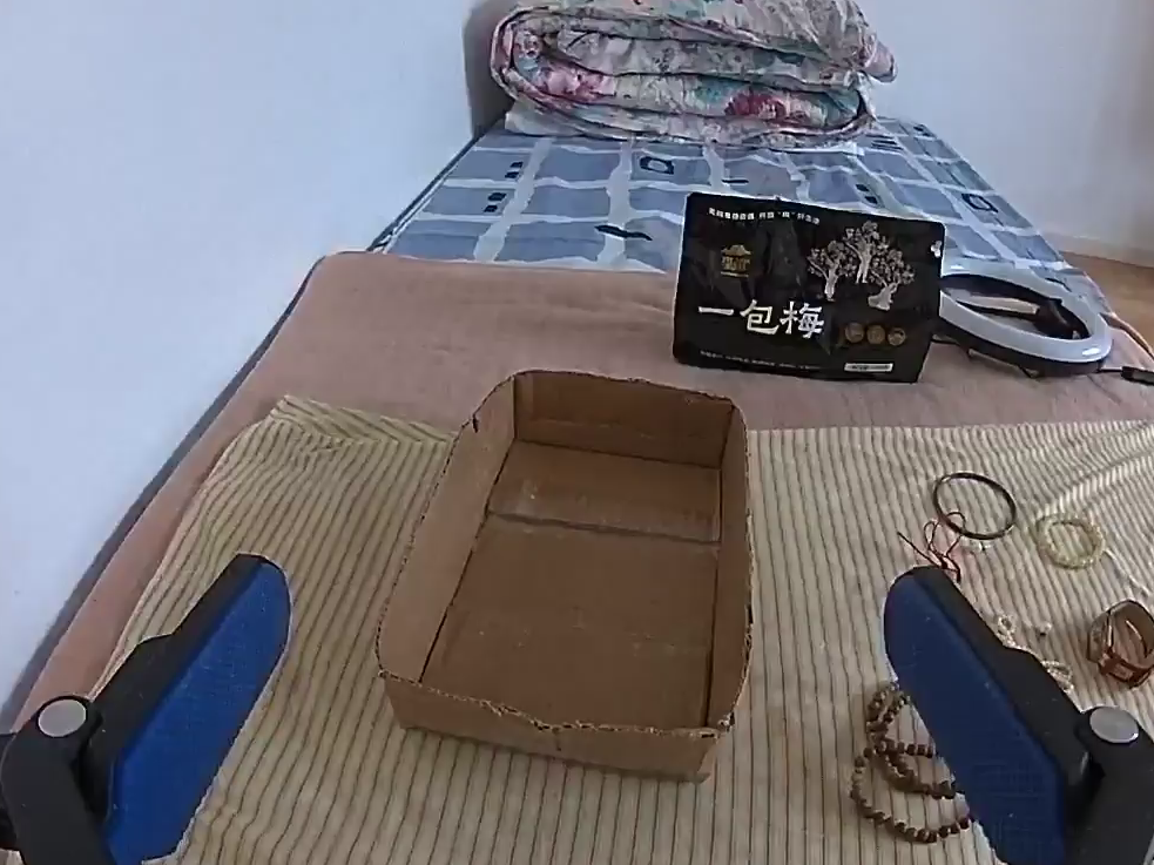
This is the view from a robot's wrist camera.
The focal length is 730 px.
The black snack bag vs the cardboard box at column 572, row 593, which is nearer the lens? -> the cardboard box
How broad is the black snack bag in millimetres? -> approx. 148 millimeters
